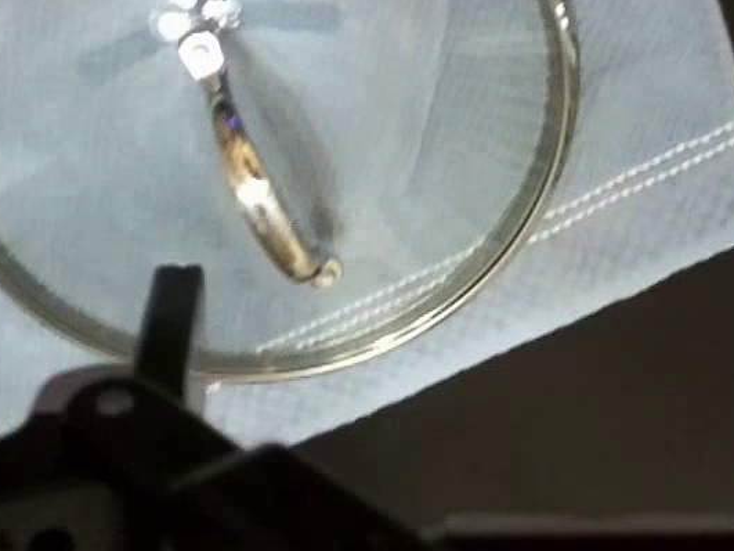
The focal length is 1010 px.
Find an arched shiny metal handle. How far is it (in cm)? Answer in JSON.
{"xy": [310, 267], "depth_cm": 35.9}
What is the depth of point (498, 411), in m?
0.501
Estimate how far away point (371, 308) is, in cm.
45.5
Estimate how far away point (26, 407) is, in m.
0.467
